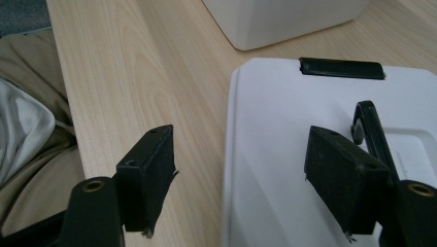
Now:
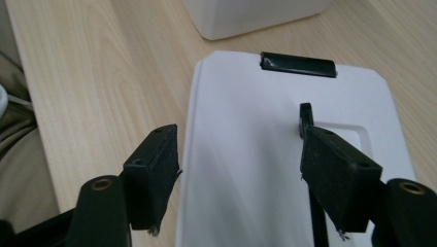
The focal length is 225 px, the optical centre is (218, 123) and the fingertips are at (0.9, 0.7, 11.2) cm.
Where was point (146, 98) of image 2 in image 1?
[182, 109]
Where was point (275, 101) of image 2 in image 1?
[320, 106]
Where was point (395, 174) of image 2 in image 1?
out of view
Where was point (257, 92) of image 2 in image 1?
[299, 97]
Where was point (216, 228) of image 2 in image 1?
out of view
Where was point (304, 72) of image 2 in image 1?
[349, 75]
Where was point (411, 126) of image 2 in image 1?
out of view
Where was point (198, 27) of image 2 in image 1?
[231, 39]
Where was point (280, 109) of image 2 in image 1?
[326, 114]
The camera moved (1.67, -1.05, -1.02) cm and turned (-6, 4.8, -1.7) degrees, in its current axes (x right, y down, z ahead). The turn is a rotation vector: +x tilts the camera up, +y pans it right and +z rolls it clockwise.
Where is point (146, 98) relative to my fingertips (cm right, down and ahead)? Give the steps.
Same point in image 1: (182, 109)
Lens distortion: small
With the camera's turn undone = (182, 109) rotated by (6, -4.8, 1.7) degrees = (163, 83)
Disparity in x = 163 - 146 = 17 px
Pixels from centre = 163 - 218 = -55 px
Depth = (focal length * move right - pixels from centre * move ahead) / disparity = (225 * 1.67 - (-55) * (-1.02)) / 17 = (375.75 - 56.1) / 17 = 319.65 / 17 = 18.8 cm
Right of the camera = (x - centre x) * depth / focal length = (146 - 218) * 18.8 / 225 = -6.0 cm
Down from the camera = (y - centre y) * depth / focal length = (98 - 123) * 18.8 / 225 = -2.1 cm
From the fingertips = (right, down, depth) - fingertips = (-6.0, -2.1, 18.8) - (0.9, 0.7, 11.2) = (-6.9, -2.8, 7.6) cm
Between the fingers? no
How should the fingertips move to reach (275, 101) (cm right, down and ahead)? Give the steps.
Same point in image 1: (320, 106)
Lens distortion: small
With the camera's turn undone = (320, 106) rotated by (6, -4.8, 1.7) degrees = (300, 86)
Disparity in x = 300 - 275 = 25 px
Pixels from centre = 300 - 218 = 82 px
Depth = (focal length * move right - pixels from centre * move ahead) / disparity = (225 * 1.67 - 82 * (-1.02)) / 25 = (375.75 - (-83.64)) / 25 = 459.39 / 25 = 18.4 cm
Right of the camera = (x - centre x) * depth / focal length = (275 - 218) * 18.4 / 225 = 4.7 cm
Down from the camera = (y - centre y) * depth / focal length = (101 - 123) * 18.4 / 225 = -1.8 cm
From the fingertips = (right, down, depth) - fingertips = (4.7, -1.8, 18.4) - (0.9, 0.7, 11.2) = (3.8, -2.5, 7.2) cm
Between the fingers? no
